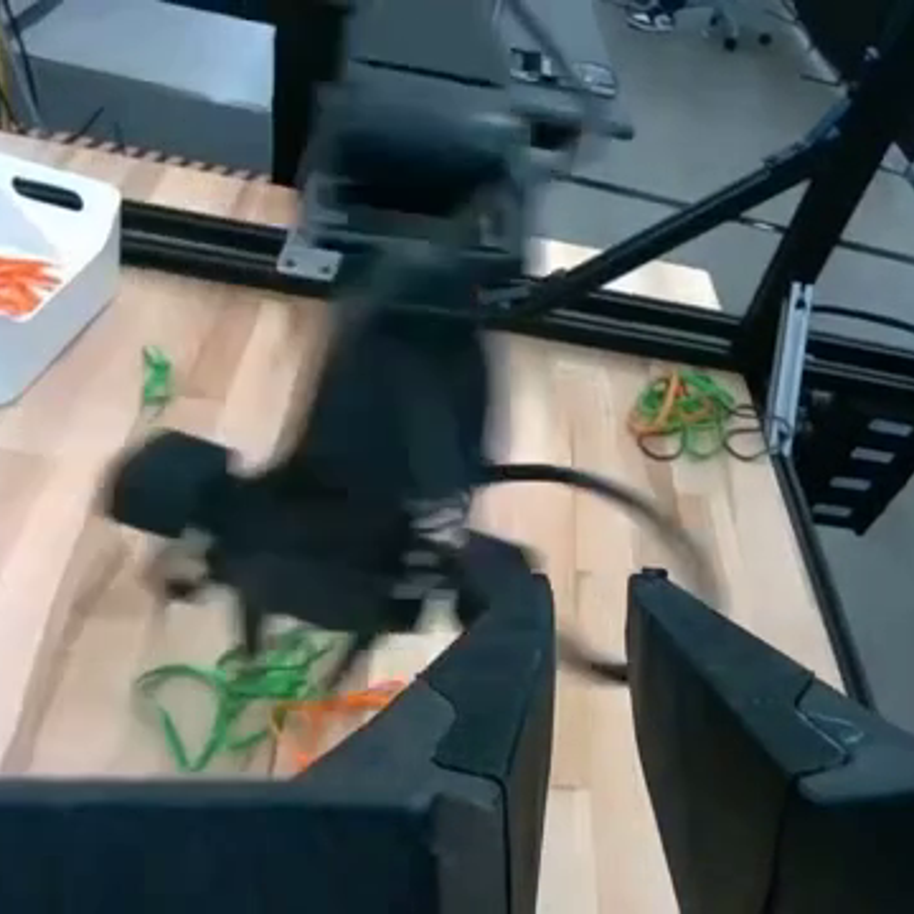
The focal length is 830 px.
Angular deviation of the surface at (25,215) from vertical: 16 deg
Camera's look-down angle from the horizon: 45 deg
